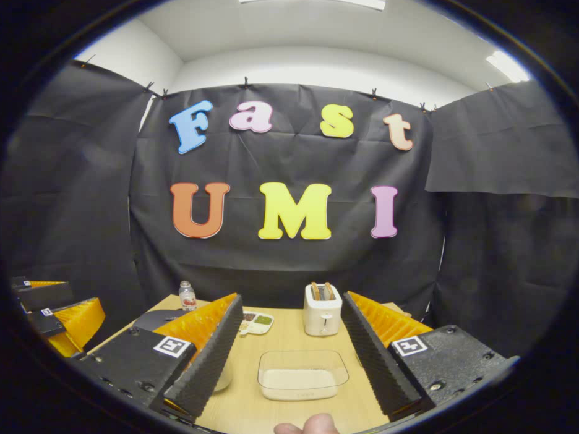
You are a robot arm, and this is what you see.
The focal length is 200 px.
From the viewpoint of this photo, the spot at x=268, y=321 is 710 millimeters away.
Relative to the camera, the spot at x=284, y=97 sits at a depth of 985 millimeters.
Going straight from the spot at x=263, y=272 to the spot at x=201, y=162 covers 718 millimeters.
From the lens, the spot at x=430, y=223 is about 999 millimeters away.
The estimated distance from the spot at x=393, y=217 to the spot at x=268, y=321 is 874 millimeters.
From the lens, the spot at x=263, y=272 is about 938 millimeters away.
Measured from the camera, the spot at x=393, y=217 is 1006 millimeters away.
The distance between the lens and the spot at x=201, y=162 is 945 millimeters.
